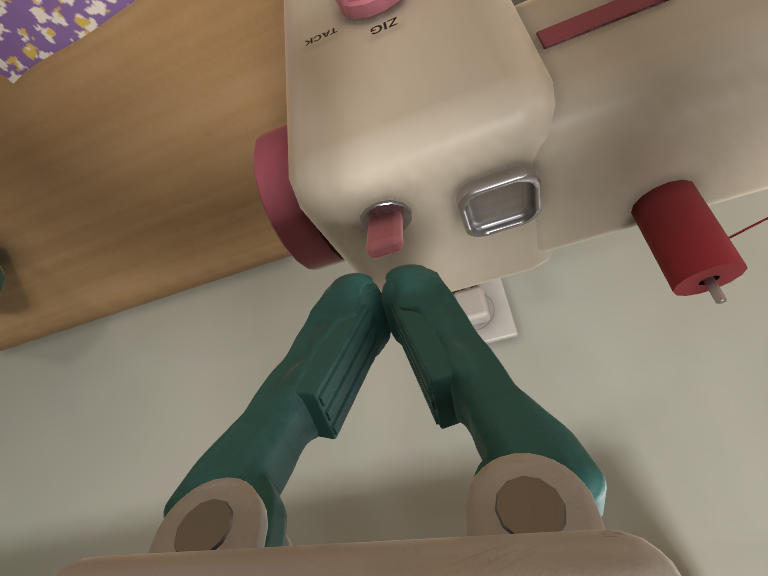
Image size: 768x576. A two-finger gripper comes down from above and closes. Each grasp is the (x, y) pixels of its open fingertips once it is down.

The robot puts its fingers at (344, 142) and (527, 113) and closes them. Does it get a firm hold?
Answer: No

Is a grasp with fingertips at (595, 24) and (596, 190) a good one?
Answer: No

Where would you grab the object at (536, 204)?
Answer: [[432, 219], [567, 175]]

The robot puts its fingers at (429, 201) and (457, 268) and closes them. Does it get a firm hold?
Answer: No

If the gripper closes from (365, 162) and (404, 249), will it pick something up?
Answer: Yes

